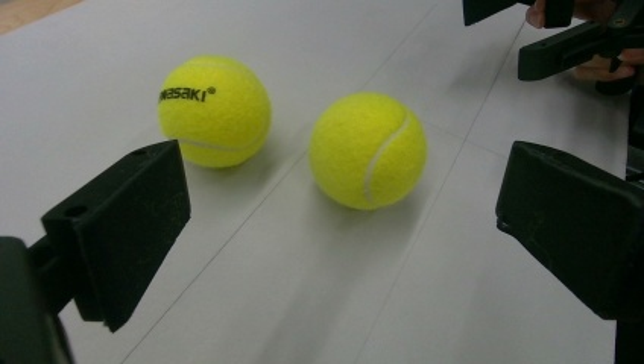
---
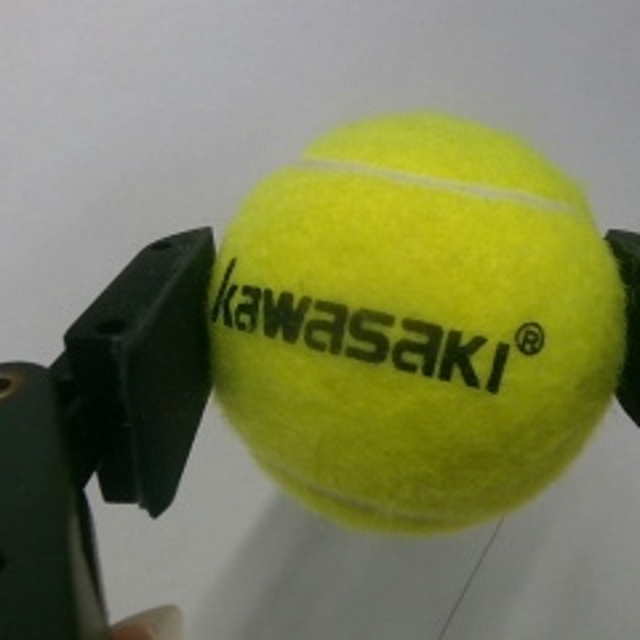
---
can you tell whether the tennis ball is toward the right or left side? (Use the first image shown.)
left
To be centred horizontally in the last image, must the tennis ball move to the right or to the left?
left
